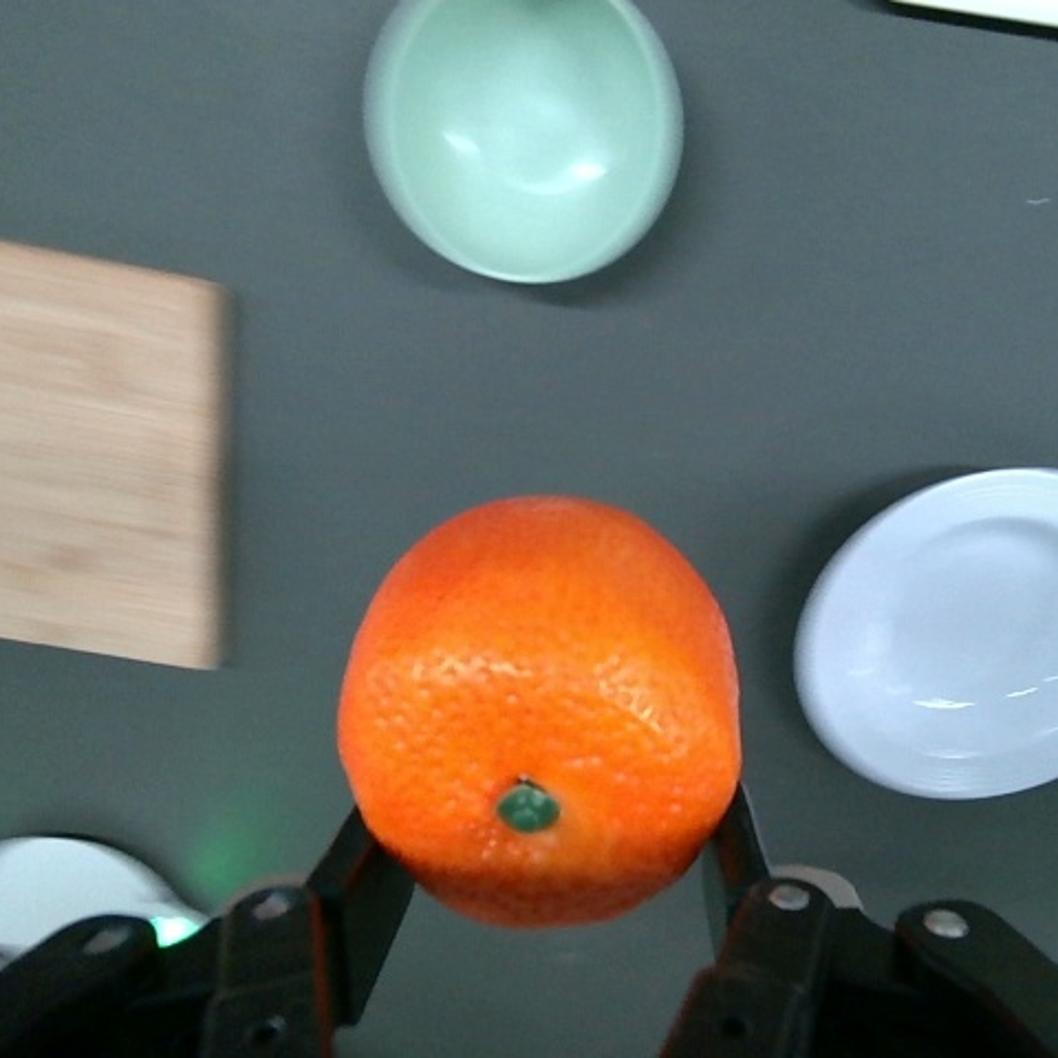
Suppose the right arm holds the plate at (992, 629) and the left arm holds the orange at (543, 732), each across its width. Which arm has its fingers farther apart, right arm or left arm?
Right arm.
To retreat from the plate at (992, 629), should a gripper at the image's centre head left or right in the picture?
Left.
